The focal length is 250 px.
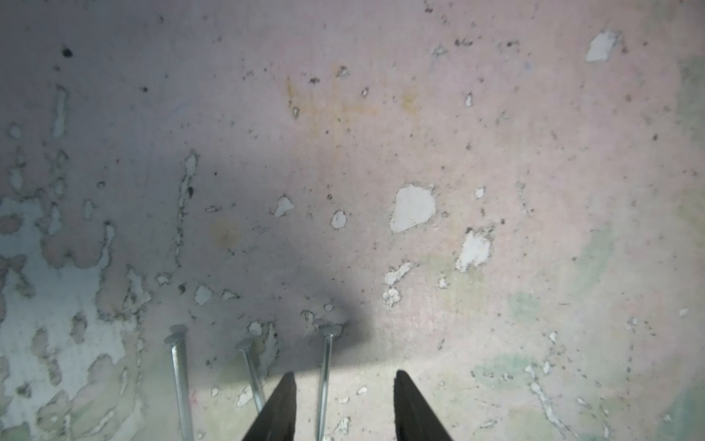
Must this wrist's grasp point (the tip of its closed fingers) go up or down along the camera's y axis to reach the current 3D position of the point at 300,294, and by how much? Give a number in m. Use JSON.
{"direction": "up", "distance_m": 0.027}

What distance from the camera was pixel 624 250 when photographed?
12.0 cm

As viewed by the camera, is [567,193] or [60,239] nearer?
[60,239]

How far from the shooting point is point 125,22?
0.270 feet

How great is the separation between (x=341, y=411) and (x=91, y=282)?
4.58 inches

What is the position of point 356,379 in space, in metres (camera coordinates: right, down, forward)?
(0.006, 0.062, 0.115)

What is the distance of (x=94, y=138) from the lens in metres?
0.09

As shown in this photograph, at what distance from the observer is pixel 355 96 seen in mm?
94

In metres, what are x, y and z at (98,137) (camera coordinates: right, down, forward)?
(-0.087, -0.033, 0.087)

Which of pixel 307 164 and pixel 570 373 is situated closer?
pixel 307 164

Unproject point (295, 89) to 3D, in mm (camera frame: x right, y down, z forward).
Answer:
(-18, -51, 91)

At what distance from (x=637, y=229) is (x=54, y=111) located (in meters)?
0.24

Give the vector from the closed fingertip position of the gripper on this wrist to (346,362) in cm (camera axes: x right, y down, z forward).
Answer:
(0.1, 0.3, 1.8)

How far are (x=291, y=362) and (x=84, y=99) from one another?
0.393ft

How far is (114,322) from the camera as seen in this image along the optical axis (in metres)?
0.10

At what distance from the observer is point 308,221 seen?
0.329 ft

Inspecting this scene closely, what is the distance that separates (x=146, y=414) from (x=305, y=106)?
5.45 inches

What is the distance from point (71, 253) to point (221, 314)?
0.190 ft

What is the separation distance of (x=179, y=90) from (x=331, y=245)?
76 millimetres

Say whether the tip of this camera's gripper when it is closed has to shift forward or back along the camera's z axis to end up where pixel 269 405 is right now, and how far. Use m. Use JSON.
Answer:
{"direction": "back", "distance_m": 0.020}

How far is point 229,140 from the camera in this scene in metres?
0.09

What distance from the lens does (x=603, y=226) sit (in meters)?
0.12

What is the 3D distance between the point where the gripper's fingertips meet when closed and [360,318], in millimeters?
23

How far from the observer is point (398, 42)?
0.09 meters
